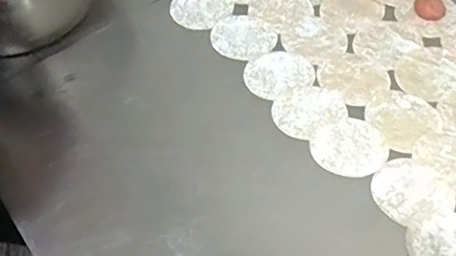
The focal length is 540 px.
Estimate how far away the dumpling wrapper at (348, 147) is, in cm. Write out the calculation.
Opposite edges: (309, 147), (388, 147)
Real span ≈ 8.6 cm
Span in pixels = 388 - 309 = 79 px
Distance = focal length × real span / span in pixels = 540 × 8.6 / 79 = 58.8 cm
